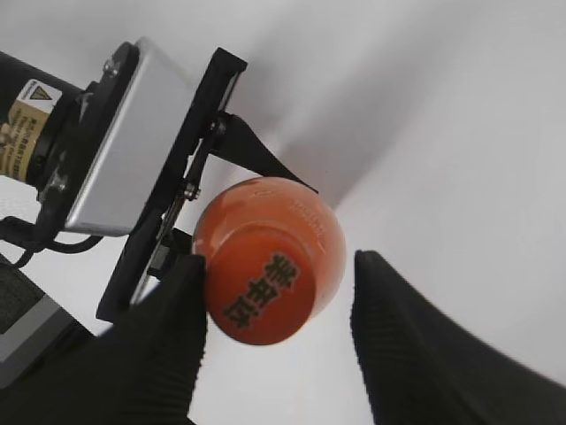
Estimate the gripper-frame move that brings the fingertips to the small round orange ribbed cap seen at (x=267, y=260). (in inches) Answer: left 0.1 inches, then up 0.5 inches, then back 0.3 inches
